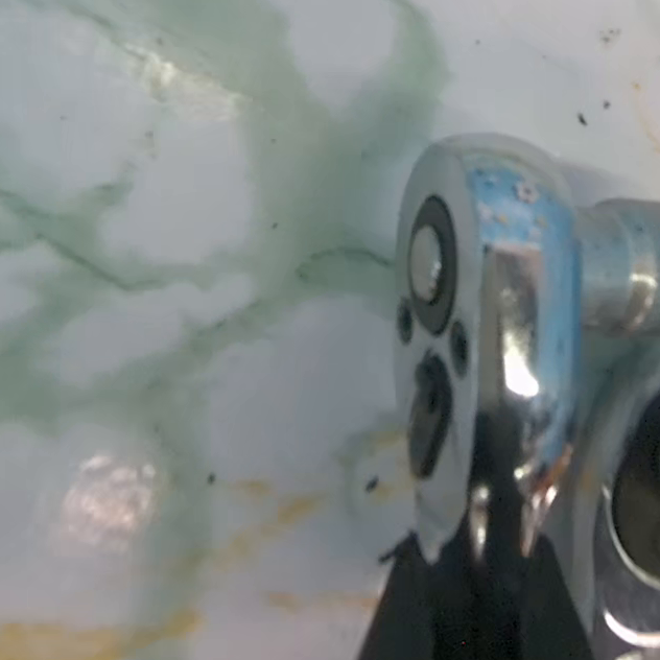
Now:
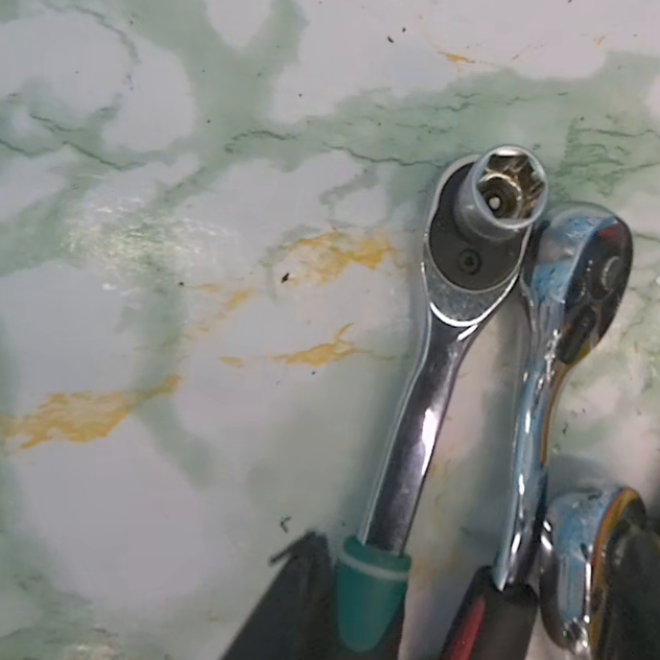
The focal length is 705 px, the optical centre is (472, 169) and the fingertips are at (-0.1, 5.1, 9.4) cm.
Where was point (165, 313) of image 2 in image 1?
[183, 520]
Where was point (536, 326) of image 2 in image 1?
out of view
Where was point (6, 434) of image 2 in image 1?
out of view
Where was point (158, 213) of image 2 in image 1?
[182, 365]
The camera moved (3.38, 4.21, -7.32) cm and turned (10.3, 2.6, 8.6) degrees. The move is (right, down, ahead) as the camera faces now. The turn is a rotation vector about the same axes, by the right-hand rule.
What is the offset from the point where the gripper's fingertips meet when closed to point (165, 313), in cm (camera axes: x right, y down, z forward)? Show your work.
In image 1: (183, 520)
Lens distortion: small
With the camera's turn undone = (183, 520) rotated by (-10.3, -2.6, -8.6) degrees = (181, 755)
Parallax in y = 755 - 313 = 442 px
Pixels from centre = 755 - 169 = 586 px
Depth = (focal length × move down - pixels from centre × move ahead) / parallax = (705 × 4.21 - 586 × (-7.32)) / 442 = (2968.05 - (-4289.52)) / 442 = 7257.57 / 442 = 16.4 cm
Right of the camera ≈ -7.2 cm
Down from the camera ≈ 3.2 cm
Offset = (right, down, depth) - fingertips = (-7.2, 3.2, 16.4) - (-0.1, 5.1, 9.4) = (-7.1, -1.9, 7.0) cm
Between the fingers? no
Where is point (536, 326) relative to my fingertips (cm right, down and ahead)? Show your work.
In image 1: out of view, so can't triangulate
Estimated depth ≈ 16.5 cm
Right of the camera ≈ 1.5 cm
Down from the camera ≈ 3.4 cm
Offset = (right, down, depth) - fingertips = (1.5, 3.4, 16.5) - (-0.1, 5.1, 9.4) = (1.6, -1.7, 7.1) cm
Between the fingers? no
